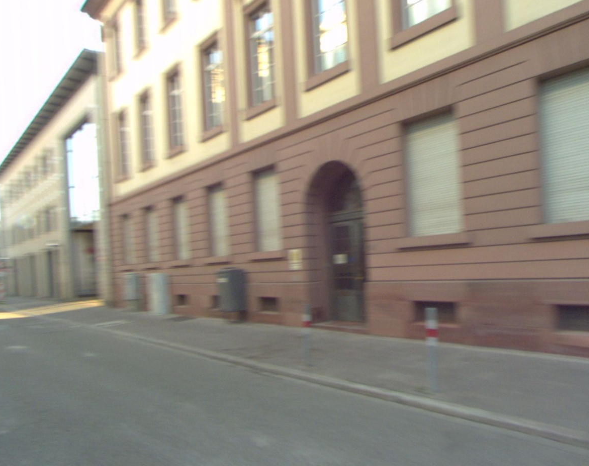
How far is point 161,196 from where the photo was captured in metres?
18.0

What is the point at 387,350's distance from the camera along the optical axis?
8.01 m

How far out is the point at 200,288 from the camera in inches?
604

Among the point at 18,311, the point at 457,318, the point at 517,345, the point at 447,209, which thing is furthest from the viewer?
the point at 18,311

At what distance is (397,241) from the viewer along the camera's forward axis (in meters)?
8.40

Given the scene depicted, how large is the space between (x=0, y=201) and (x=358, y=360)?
54152 millimetres

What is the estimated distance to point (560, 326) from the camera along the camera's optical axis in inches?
236

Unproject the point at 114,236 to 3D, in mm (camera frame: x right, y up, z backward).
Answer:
(-7602, -243, -22575)

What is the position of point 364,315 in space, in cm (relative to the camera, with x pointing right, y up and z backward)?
(161, -185, -1012)

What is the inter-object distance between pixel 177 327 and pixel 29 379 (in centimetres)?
559

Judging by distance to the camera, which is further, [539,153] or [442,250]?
[442,250]

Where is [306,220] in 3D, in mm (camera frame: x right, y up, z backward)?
(383, 275, -10999)

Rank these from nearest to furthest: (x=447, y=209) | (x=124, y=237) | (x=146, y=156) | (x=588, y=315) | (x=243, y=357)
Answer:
(x=588, y=315)
(x=447, y=209)
(x=243, y=357)
(x=146, y=156)
(x=124, y=237)

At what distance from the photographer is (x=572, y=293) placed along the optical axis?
562 centimetres

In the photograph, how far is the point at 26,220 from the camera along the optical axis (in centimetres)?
4031

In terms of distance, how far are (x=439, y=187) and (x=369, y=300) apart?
264 centimetres

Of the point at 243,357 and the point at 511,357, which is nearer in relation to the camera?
the point at 511,357

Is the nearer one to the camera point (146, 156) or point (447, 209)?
point (447, 209)

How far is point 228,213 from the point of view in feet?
45.4

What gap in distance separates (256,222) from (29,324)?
40.4ft

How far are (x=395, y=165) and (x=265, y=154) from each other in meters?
4.54

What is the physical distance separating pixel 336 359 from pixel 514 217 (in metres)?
3.83

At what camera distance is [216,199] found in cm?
1495
